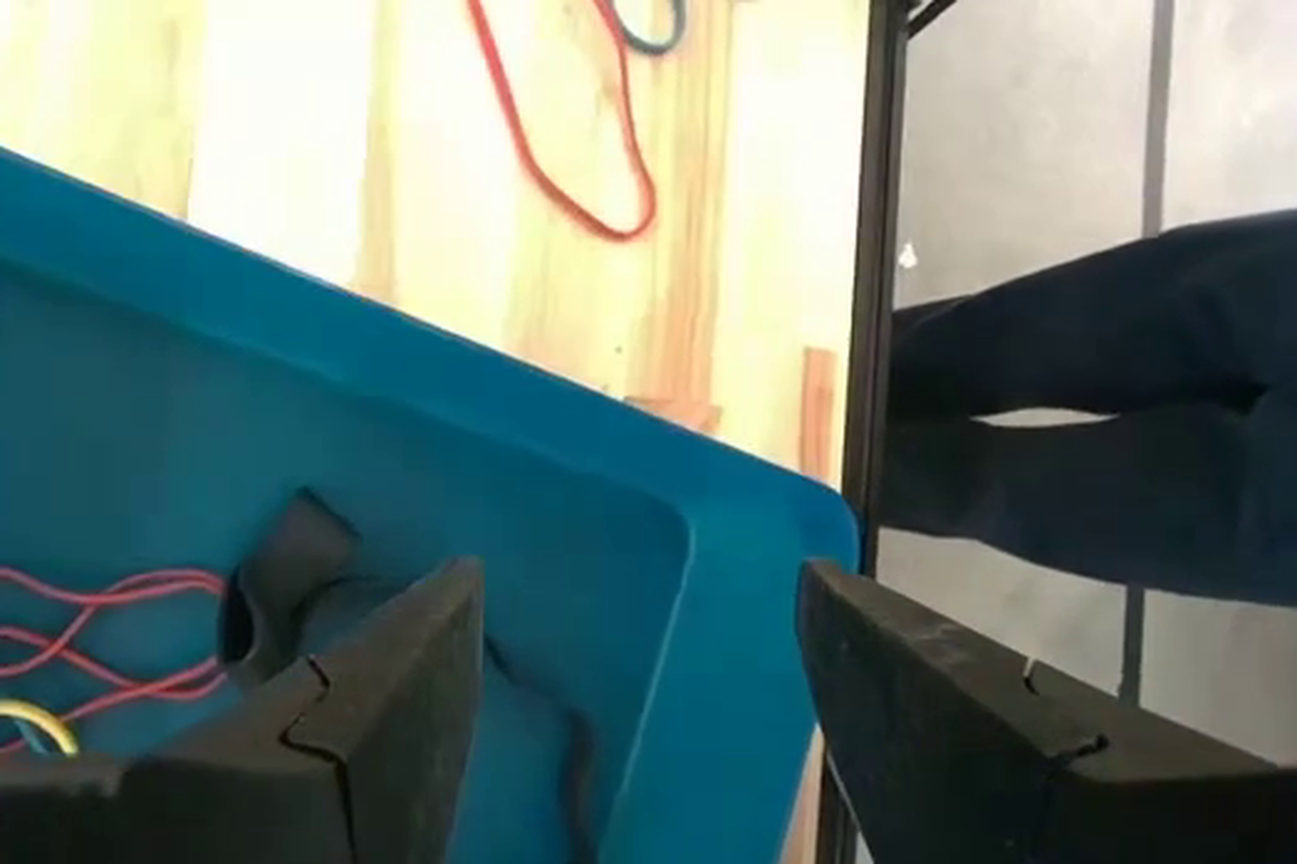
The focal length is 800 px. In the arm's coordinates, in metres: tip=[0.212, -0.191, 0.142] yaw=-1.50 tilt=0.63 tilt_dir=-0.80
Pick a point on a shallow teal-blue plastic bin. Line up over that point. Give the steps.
Shallow teal-blue plastic bin: pixel (73, 384)
Going straight down, the gripper lands at: (375, 537)
Error right in the picture ≈ -0.074 m
Error up in the picture ≈ 0.040 m
Picture right, in the arm's axes = (cos(yaw), sin(yaw)) = (cos(-1.50), sin(-1.50)) = (0.071, -0.997)
Picture up, in the arm's axes = (-sin(yaw), cos(yaw)) = (0.997, 0.071)
Move = error right * picture right + error up * picture up = -0.074 * (0.071, -0.997) + 0.040 * (0.997, 0.071) = (0.035, 0.077) m
Target = tip + move = (0.212, -0.191) + (0.035, 0.077) = (0.247, -0.114) m
Distance to move = sqrt(0.035^2 + 0.077^2) = 0.085 m
Lined up to begin with (within 0.02 m)? 0.085 >= 0.02, so no
